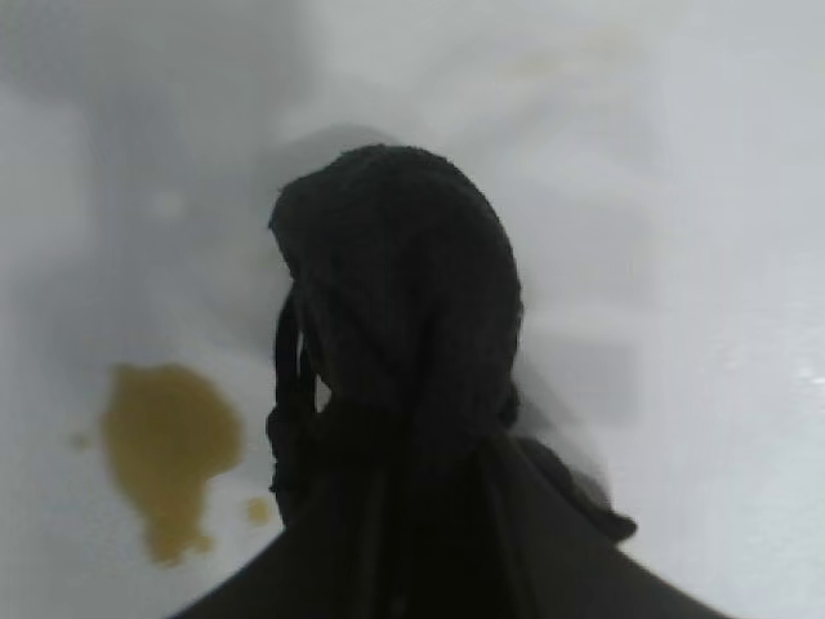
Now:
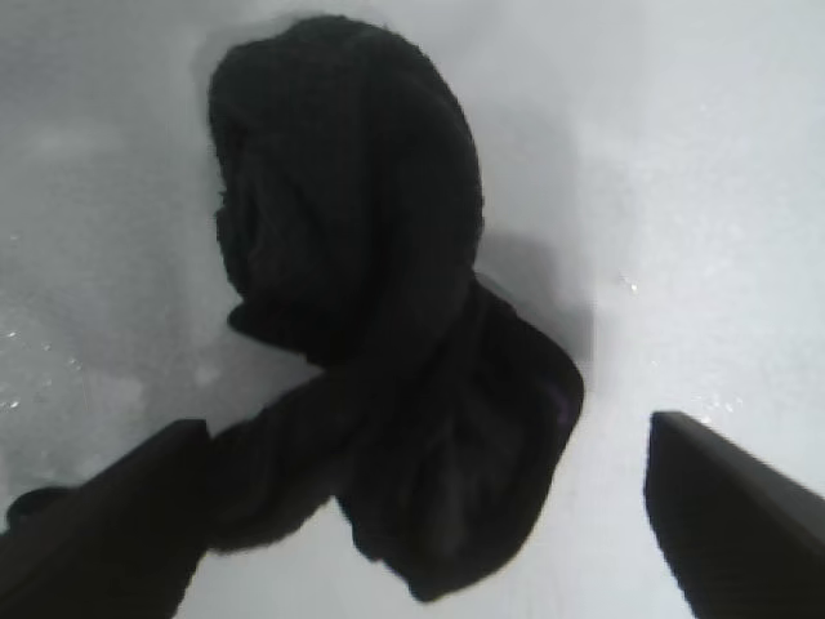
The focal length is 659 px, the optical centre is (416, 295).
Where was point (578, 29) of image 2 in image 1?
[772, 160]
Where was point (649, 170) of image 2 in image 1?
out of view
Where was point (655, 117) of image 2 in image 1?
out of view
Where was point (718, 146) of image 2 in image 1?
out of view
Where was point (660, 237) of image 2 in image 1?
out of view
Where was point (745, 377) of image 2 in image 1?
out of view
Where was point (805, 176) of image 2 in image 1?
out of view
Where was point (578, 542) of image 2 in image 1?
out of view
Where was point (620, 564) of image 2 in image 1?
out of view
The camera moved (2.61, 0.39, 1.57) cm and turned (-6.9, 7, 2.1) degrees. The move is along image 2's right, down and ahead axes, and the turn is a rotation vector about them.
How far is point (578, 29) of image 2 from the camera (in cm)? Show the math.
Same point in image 1: (772, 160)
Lens distortion: small
Without the rotation = (772, 160) rotated by (6.9, -7, -2.1) degrees = (677, 73)
Disparity in x = 677 - 578 = 99 px
Pixels from centre = 677 - 416 = 261 px
Depth = (focal length × move right - pixels from centre × move ahead) / disparity = (659 × 2.61 - 261 × 1.57) / 99 = (1719.99 - 409.77) / 99 = 1310.22 / 99 = 13.2 cm
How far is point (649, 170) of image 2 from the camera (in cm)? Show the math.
Same point in image 1: out of view, so can't triangulate
Estimated depth ≈ 14.3 cm
